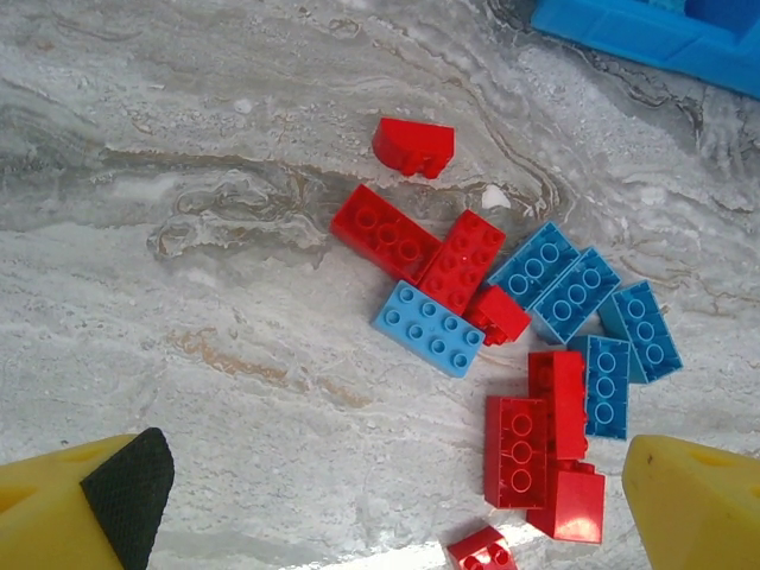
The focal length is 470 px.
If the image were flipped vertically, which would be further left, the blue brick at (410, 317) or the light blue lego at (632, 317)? The blue brick
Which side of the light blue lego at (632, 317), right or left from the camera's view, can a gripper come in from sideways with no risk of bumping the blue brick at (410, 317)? Right
